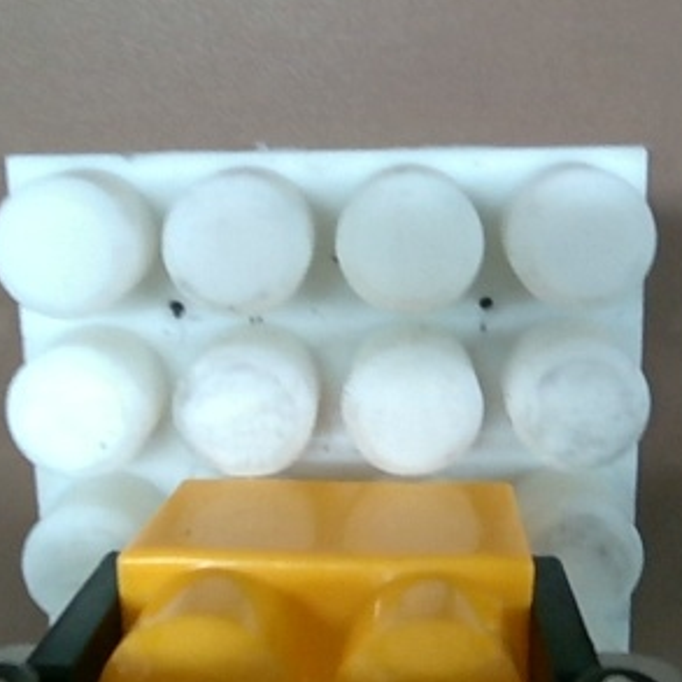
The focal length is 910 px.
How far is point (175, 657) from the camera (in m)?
0.12
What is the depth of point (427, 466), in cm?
16.5
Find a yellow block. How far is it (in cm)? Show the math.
Pixel: (343, 617)
Edge pixels: (124, 641), (524, 641)
Size in the image = 524 − 124 = 400 px
Real size ≈ 5.8 cm
Distance = focal length × real size / size in the image = 910 × 5.8 / 400 = 13.2 cm
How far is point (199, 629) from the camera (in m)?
0.12
